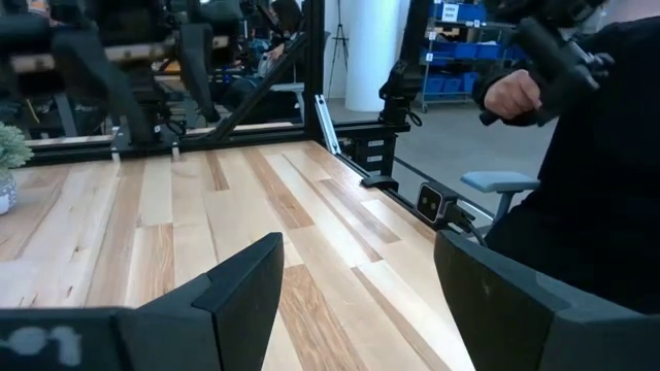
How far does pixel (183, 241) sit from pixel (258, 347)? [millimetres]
367 mm.

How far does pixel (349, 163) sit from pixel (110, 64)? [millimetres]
478 mm.

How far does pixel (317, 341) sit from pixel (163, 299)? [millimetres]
249 mm.

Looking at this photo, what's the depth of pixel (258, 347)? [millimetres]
82 mm.

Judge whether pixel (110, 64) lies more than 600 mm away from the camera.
Nope.

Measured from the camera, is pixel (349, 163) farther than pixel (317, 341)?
Yep.

